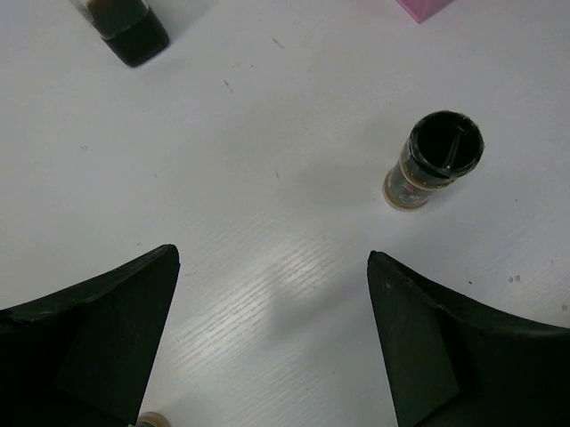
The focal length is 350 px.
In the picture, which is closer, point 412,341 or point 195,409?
point 412,341

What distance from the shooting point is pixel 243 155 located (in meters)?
0.320

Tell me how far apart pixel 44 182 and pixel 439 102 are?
1.246 ft

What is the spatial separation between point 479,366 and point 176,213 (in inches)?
11.32

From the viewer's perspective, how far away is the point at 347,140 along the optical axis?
31.2 centimetres

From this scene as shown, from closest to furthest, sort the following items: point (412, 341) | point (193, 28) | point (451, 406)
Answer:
point (451, 406), point (412, 341), point (193, 28)

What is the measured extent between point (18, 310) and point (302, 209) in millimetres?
239

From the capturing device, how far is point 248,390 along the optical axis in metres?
0.281

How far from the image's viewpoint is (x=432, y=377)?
84mm

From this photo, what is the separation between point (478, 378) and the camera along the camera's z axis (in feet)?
0.209

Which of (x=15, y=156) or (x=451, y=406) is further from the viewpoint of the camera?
(x=15, y=156)

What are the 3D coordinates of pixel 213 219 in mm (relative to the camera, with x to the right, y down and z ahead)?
(-64, 2, 312)

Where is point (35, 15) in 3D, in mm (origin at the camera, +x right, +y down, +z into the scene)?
(-271, -219, 376)

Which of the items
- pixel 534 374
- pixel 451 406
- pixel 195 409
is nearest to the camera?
pixel 534 374

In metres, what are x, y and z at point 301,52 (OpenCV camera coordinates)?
(0.016, -0.157, 0.333)

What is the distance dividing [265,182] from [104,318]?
0.757ft

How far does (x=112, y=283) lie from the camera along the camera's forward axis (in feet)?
0.326

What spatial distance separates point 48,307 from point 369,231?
0.816ft

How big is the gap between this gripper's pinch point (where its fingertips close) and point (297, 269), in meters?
0.149

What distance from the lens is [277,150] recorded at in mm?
317

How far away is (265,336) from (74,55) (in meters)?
0.345

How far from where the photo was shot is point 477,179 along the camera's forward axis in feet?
0.962

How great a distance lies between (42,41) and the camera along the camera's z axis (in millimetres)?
369

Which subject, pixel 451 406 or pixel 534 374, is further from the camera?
pixel 451 406

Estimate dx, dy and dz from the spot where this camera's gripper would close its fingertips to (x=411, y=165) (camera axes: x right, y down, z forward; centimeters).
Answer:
(8.3, -4.7, 6.1)

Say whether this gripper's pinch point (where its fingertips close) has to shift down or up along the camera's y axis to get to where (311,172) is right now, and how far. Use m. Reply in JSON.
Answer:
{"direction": "up", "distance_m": 0.056}

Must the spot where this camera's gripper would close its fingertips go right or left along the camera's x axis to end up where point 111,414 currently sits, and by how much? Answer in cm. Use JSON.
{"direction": "left", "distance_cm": 4.2}
